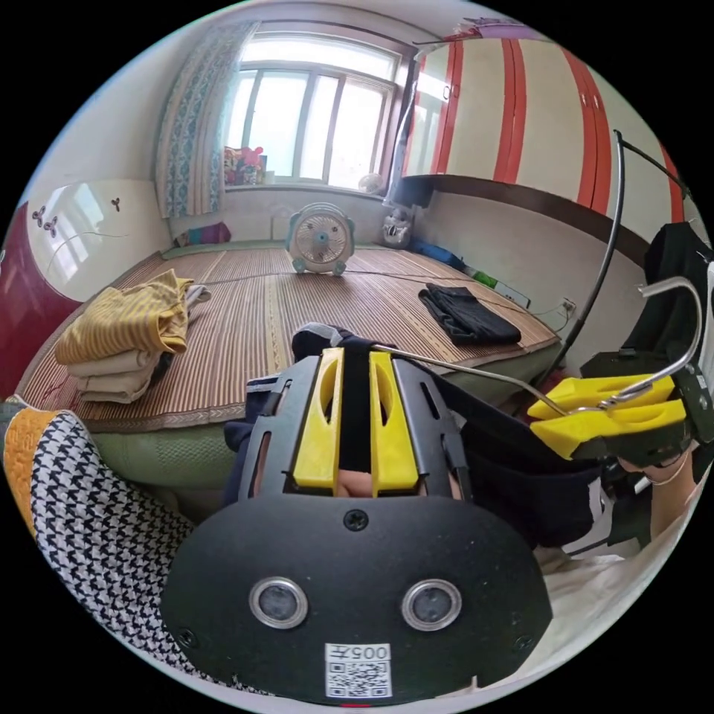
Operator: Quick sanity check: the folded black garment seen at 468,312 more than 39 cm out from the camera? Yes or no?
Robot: yes
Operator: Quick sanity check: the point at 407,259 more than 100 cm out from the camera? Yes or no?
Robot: yes
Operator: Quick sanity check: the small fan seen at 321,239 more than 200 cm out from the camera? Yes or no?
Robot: no
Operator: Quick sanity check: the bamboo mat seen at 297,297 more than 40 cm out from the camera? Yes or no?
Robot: yes
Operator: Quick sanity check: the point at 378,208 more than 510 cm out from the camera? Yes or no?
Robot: no
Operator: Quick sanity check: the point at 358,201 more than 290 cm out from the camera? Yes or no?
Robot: no
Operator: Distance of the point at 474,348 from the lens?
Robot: It's about 72.8 cm away.
